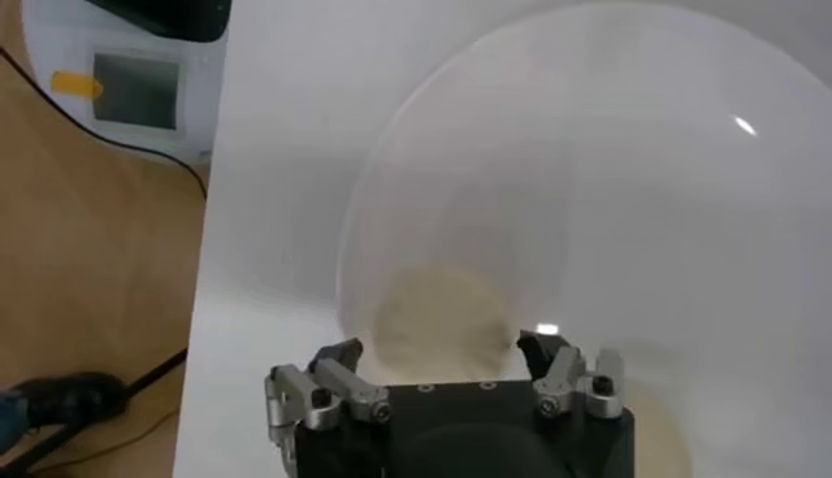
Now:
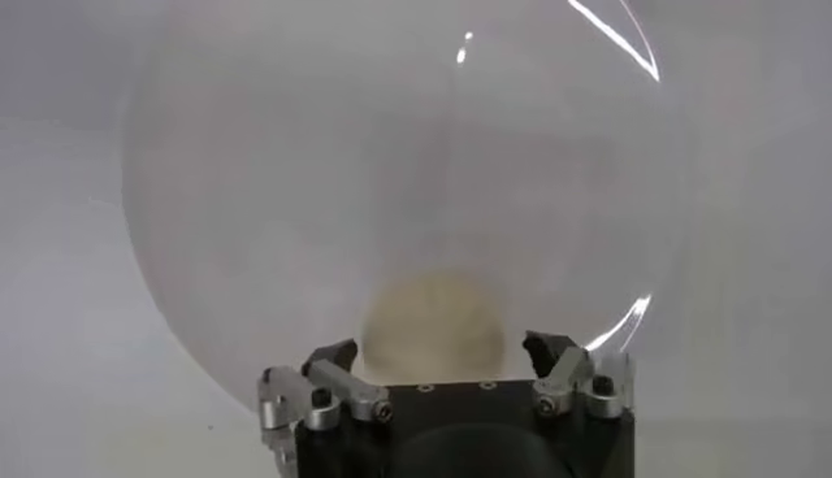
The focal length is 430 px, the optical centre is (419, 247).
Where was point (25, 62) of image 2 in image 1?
[259, 185]
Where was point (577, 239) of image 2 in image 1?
[762, 356]
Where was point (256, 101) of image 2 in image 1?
[446, 217]
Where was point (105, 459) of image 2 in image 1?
out of view
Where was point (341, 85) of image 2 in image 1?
[523, 200]
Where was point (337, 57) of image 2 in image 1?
[521, 174]
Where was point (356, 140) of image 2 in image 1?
[535, 252]
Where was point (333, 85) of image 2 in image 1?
[516, 200]
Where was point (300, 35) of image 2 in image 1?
[489, 155]
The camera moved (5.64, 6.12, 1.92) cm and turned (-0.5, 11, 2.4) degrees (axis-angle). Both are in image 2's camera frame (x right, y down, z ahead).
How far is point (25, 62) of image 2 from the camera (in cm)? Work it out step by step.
In image 1: (259, 185)
Lens distortion: small
Corrected for the turn = (259, 185) rotated by (0.5, -11, -2.4) degrees = (153, 184)
Parallax in x = 153 - 25 = 128 px
Pixels from centre = 153 - 419 = -266 px
Depth = (focal length × move right - pixels from centre × move ahead) / parallax = (430 × 5.64 - (-266) × 1.92) / 128 = (2425.2 - (-510.72)) / 128 = 2935.92 / 128 = 22.9 cm
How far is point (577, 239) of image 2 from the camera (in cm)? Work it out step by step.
In image 1: (762, 356)
Lens distortion: small
Corrected for the turn = (762, 356) rotated by (0.5, -11, -2.4) degrees = (647, 328)
Parallax in y = 328 - 239 = 89 px
Pixels from centre = 328 - 247 = 81 px
Depth = (focal length × move down - pixels from centre × move ahead) / parallax = (430 × 6.12 - 81 × 1.92) / 89 = (2631.6 - 155.52) / 89 = 2476.08 / 89 = 27.8 cm
